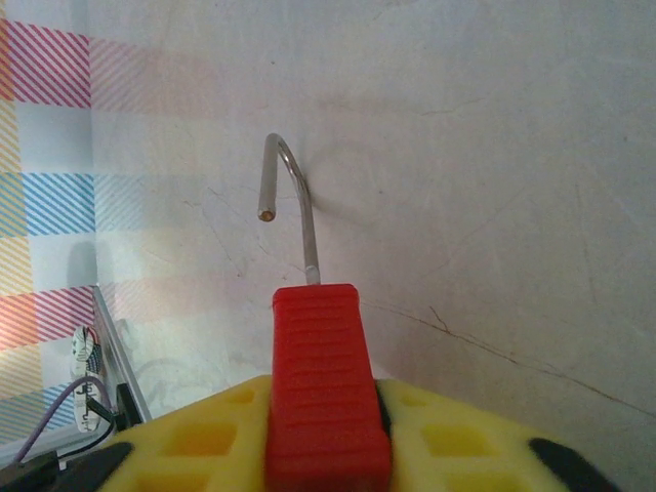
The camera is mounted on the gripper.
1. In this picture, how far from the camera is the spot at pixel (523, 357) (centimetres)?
8.5
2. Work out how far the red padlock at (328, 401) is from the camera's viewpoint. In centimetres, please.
7.5
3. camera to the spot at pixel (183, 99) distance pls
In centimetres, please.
23.1
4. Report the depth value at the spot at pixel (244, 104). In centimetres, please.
17.3
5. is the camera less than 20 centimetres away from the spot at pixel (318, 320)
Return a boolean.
True
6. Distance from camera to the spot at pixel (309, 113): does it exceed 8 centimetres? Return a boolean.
True
